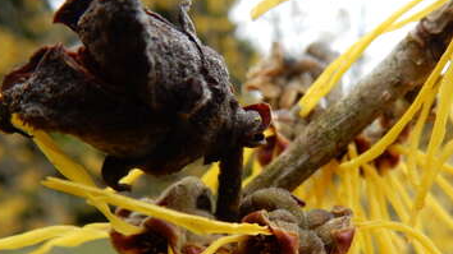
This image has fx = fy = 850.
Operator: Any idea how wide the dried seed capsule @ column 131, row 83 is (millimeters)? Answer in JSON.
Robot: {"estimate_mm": 10}
